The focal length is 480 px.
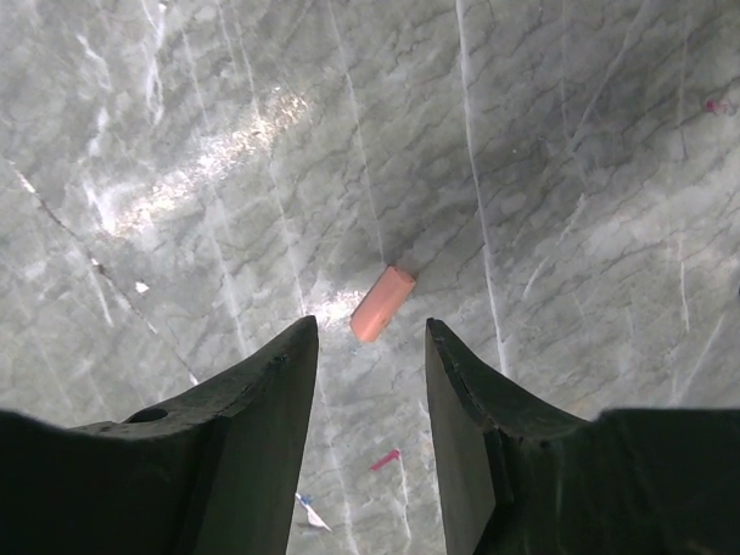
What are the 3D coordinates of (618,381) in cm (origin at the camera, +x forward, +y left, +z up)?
(20.2, -10.7, -4.5)

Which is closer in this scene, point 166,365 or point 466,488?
point 466,488

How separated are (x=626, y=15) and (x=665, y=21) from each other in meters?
0.01

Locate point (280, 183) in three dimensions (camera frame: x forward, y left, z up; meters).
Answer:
(0.180, 0.033, 0.035)

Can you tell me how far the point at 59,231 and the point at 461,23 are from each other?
170 millimetres

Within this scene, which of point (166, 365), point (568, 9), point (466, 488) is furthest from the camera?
point (166, 365)

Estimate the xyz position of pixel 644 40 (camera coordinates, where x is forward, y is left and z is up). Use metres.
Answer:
(0.157, -0.093, 0.080)

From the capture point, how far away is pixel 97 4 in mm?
163

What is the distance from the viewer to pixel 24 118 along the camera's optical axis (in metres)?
0.18

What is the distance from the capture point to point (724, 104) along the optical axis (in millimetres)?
163

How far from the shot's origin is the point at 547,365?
20.1 cm

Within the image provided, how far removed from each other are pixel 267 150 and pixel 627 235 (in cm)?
14.0

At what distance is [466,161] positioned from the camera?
174mm

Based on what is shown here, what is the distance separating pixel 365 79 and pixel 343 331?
0.10 meters

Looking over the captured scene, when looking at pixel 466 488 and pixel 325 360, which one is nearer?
pixel 466 488

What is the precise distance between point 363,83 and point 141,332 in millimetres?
136

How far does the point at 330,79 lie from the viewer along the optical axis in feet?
0.55

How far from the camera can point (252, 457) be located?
0.08 m

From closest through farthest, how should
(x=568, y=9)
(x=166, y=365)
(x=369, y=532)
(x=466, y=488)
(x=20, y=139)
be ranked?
(x=466, y=488) → (x=568, y=9) → (x=20, y=139) → (x=166, y=365) → (x=369, y=532)

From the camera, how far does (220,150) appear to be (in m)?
0.18

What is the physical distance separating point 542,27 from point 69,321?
0.22 metres

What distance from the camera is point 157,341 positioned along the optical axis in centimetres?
20.6

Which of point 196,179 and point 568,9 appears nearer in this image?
point 568,9
